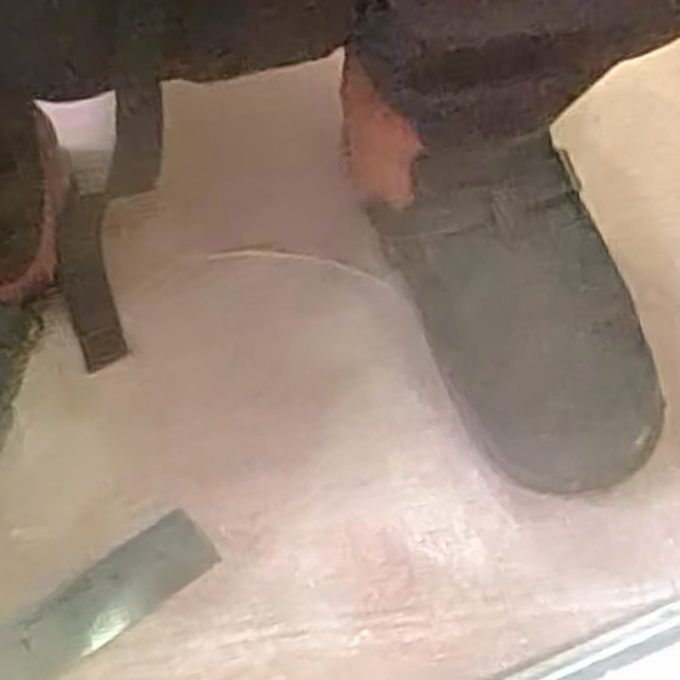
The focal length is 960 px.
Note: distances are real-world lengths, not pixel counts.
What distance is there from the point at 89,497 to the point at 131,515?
2.5cm

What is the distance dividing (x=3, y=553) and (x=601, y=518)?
1.003 feet

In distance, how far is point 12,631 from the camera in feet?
1.52

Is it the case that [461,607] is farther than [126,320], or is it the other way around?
[126,320]

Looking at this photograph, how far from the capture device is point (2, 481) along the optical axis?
50.3 centimetres

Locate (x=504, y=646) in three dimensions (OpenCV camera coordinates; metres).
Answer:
(0.080, 0.150, 0.451)

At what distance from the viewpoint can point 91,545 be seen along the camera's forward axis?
488mm

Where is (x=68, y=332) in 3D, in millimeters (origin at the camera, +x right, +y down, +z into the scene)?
(-148, -2, 545)

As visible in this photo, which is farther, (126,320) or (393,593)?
(126,320)

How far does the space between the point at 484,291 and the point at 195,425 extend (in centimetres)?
16.8

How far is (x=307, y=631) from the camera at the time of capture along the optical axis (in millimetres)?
460

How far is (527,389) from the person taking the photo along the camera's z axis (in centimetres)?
48.0

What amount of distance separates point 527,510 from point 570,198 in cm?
16.8

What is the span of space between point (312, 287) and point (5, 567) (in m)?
0.22

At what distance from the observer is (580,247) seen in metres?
0.52

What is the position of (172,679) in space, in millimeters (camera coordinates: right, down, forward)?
(-81, 163, 449)

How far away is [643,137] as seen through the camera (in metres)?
0.61

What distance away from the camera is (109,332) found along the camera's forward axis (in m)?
0.55

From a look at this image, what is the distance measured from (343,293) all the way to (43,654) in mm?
246

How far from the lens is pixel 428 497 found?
19.50 inches
